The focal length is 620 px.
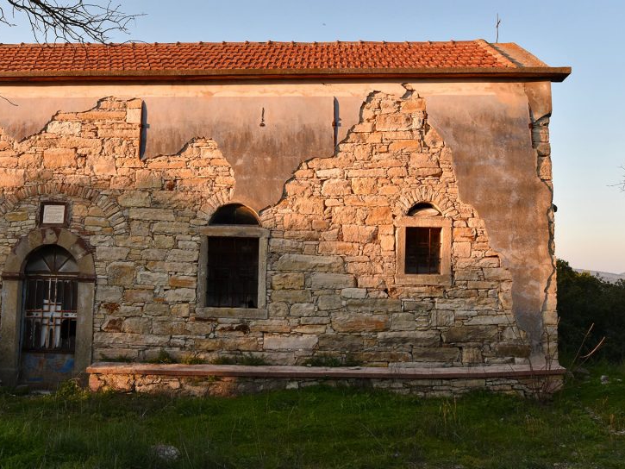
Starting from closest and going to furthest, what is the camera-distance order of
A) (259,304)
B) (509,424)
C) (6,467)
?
(6,467)
(509,424)
(259,304)

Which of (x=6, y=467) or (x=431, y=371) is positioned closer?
(x=6, y=467)

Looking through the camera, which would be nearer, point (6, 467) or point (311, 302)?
point (6, 467)

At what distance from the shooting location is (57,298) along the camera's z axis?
868cm

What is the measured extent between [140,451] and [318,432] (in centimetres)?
203

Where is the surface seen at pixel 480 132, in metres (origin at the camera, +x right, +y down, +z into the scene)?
(2.33, -1.42, 8.65)

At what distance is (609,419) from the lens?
7.23m

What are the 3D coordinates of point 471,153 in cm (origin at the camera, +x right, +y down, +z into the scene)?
(220, -112, 860)

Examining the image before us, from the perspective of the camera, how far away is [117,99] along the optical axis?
8.77m

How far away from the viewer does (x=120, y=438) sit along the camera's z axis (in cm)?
530

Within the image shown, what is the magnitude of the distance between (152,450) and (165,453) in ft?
0.38

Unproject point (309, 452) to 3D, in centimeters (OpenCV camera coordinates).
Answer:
(-3, 206, 585)

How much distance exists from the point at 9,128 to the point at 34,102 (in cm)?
52

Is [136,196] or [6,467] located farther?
[136,196]

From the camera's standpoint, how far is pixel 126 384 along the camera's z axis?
26.1 ft

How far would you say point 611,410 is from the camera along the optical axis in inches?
296

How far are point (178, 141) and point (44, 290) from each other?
2861 millimetres

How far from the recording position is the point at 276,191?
8574 mm

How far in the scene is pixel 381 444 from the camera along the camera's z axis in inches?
238

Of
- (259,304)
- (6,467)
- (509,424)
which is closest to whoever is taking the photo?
(6,467)

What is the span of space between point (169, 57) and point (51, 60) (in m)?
1.84

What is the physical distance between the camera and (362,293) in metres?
8.45

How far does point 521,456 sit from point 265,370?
3334 mm
